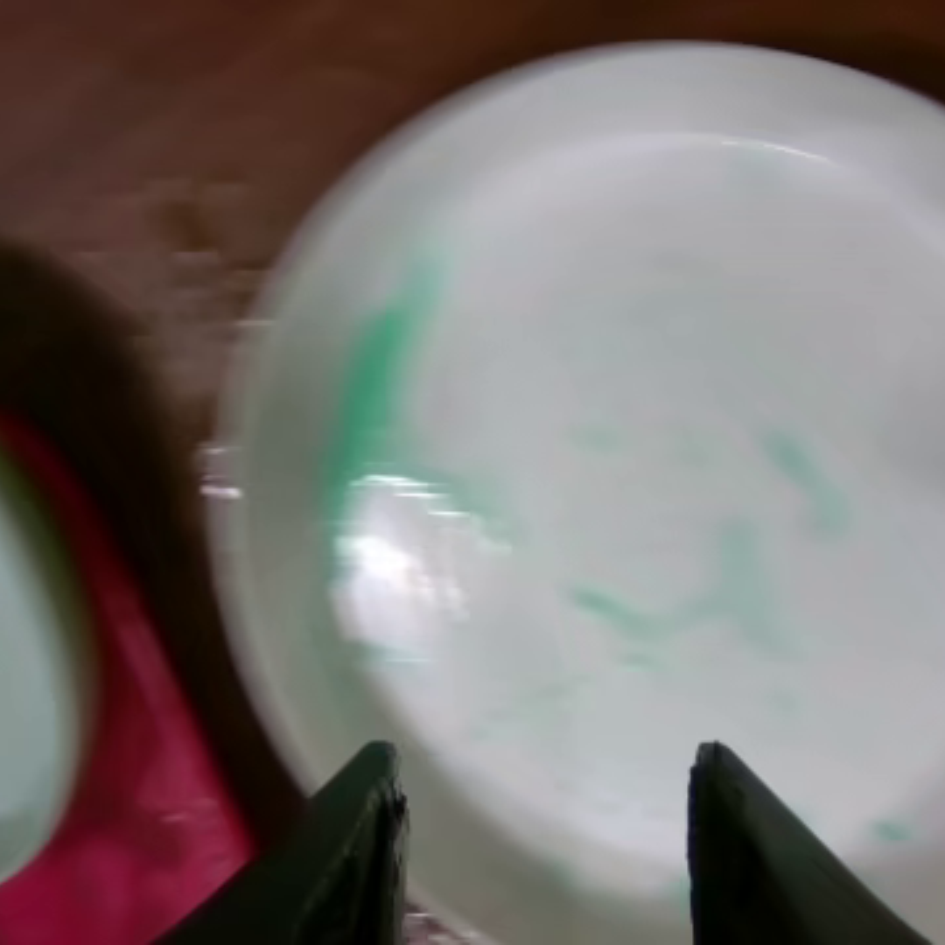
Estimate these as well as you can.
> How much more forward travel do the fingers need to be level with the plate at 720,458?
approximately 0.084 m
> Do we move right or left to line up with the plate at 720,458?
right
